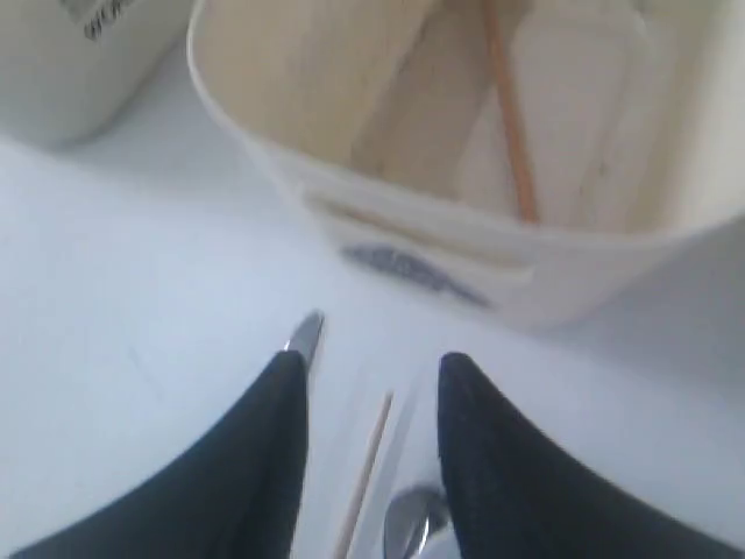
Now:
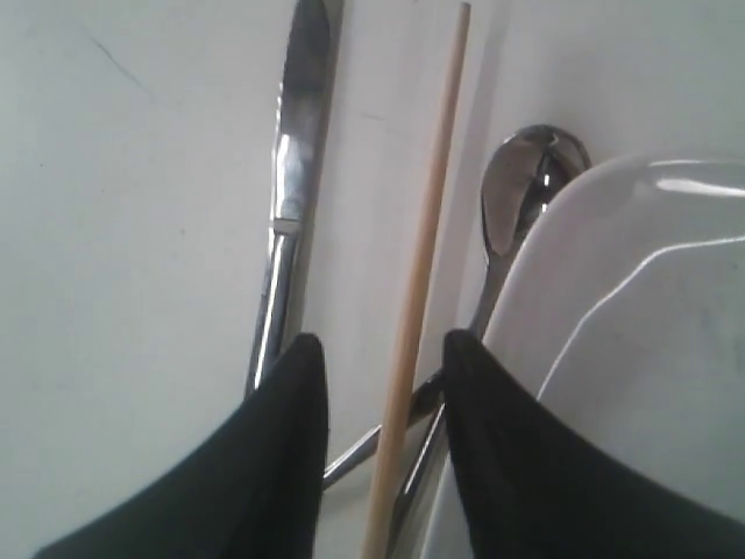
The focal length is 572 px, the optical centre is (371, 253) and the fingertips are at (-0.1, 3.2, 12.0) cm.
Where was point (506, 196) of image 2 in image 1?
[404, 527]
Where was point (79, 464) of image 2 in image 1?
out of view
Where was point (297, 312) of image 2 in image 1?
out of view
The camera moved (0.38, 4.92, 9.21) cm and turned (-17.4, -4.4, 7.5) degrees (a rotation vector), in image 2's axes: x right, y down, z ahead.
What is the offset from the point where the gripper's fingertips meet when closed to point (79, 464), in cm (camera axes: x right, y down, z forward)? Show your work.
Same point in image 1: out of view, so can't triangulate
Depth ≈ 20.0 cm
Right of the camera = (x − centre x) × depth / focal length = (79 − 371) × 20.0 / 572 = -10.2 cm
Down from the camera = (y − centre y) × depth / focal length = (464 − 253) × 20.0 / 572 = 7.4 cm
Offset = (right, down, depth) − fingertips = (-10.2, 7.4, 20.0) − (-0.1, 3.2, 12.0) = (-10.1, 4.2, 8.0) cm
Would closing now pinch that exact spot? no
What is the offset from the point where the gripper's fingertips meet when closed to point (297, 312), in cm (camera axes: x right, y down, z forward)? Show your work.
Same point in image 1: out of view, so can't triangulate
Depth ≈ 19.0 cm
Right of the camera = (x − centre x) × depth / focal length = (297 − 371) × 19.0 / 572 = -2.5 cm
Down from the camera = (y − centre y) × depth / focal length = (312 − 253) × 19.0 / 572 = 2.0 cm
Offset = (right, down, depth) − fingertips = (-2.5, 2.0, 19.0) − (-0.1, 3.2, 12.0) = (-2.4, -1.2, 7.0) cm
Would closing now pinch that exact spot? no
